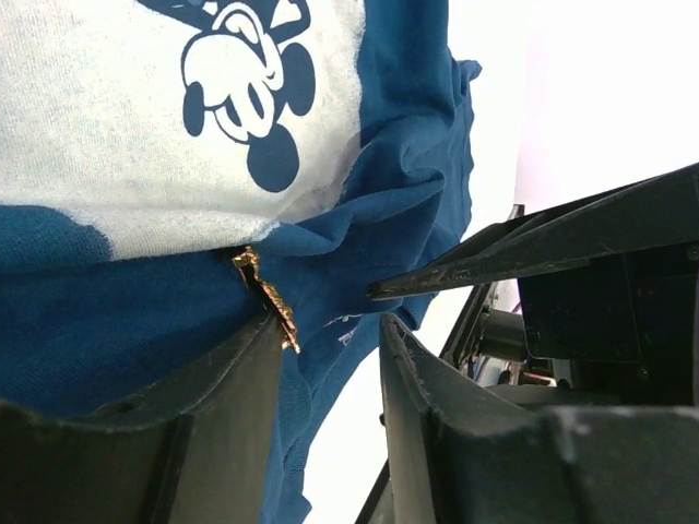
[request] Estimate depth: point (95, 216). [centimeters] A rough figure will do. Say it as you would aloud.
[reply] Ten centimetres
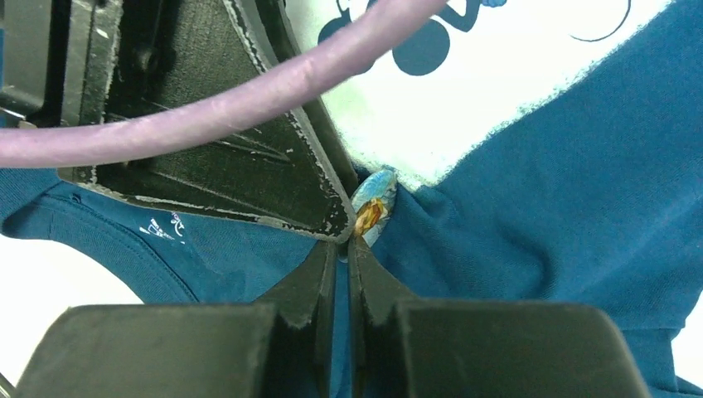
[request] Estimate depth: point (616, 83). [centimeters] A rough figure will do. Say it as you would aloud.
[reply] Fifteen centimetres
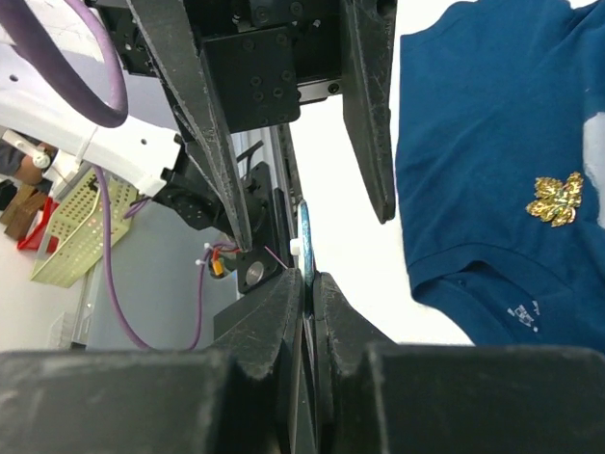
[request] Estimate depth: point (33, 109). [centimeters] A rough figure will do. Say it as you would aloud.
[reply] Thirty-eight centimetres
